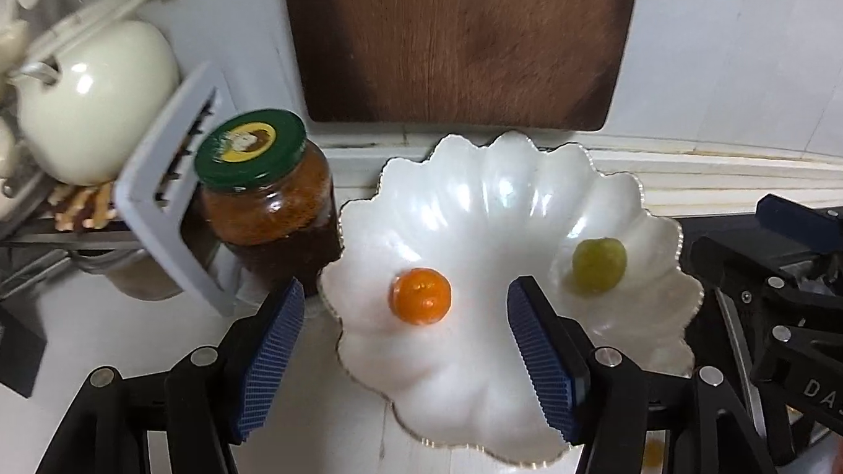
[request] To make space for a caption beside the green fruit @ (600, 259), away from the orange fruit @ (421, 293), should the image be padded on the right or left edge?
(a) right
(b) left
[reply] (a)
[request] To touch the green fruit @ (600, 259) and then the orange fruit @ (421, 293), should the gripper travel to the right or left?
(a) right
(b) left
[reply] (b)
